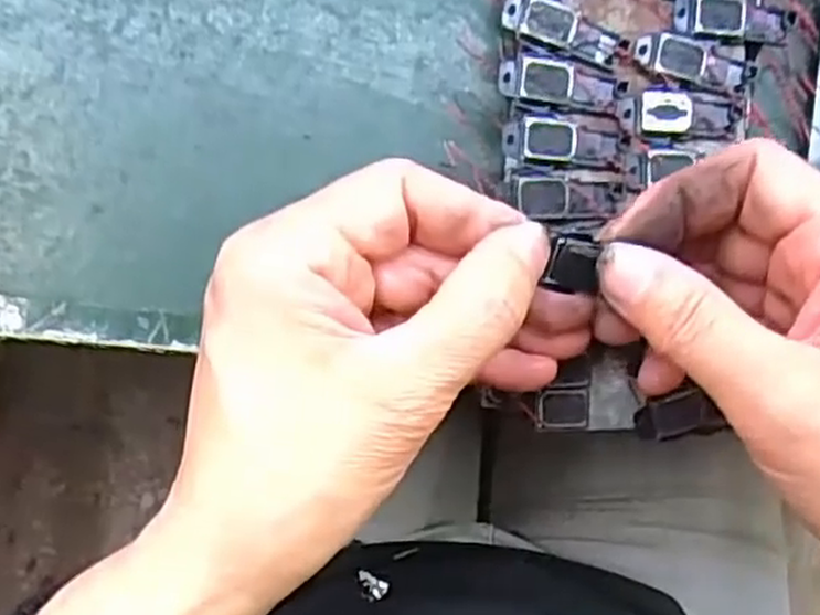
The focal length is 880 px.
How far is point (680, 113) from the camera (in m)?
0.277
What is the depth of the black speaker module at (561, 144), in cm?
27.5
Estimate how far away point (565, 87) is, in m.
0.272
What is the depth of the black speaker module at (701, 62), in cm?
28.0
